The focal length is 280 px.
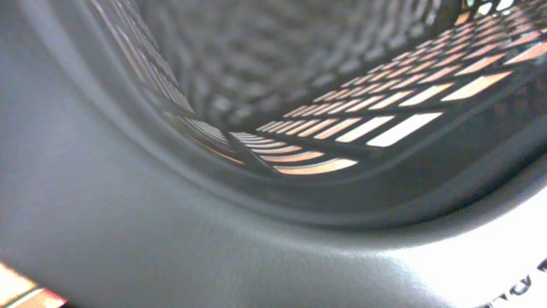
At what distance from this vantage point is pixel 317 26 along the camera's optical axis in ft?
1.011

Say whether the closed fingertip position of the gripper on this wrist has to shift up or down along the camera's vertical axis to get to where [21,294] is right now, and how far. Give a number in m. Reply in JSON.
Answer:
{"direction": "down", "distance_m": 0.089}

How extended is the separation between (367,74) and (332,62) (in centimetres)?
4.6

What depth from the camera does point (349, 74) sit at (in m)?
0.319

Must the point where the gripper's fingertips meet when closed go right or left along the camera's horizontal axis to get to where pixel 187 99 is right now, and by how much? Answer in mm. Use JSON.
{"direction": "left", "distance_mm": 85}

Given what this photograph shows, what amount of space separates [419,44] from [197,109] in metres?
0.282

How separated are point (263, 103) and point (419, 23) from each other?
8.94 inches

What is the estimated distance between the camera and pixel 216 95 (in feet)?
0.927

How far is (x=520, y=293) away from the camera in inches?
15.59

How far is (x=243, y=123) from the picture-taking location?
0.954 ft

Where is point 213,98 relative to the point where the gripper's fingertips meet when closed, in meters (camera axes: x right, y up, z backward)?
(-0.061, 0.090, -0.187)

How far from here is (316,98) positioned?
310 millimetres

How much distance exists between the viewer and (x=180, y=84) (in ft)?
0.899

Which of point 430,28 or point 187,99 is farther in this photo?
point 430,28

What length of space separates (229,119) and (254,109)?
0.028 m

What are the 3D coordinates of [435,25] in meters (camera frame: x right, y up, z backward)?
(0.206, 0.165, -0.350)

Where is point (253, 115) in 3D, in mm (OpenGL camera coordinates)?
(-22, 41, -293)

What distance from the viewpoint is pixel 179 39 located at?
10.70 inches

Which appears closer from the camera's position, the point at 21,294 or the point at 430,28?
the point at 21,294

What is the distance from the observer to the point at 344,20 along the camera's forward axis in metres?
0.317

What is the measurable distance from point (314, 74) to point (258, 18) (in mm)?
84

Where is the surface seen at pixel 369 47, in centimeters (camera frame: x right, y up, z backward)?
(11.3, 12.6, -32.6)

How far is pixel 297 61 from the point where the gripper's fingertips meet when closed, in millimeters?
249

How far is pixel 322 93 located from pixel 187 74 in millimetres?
145
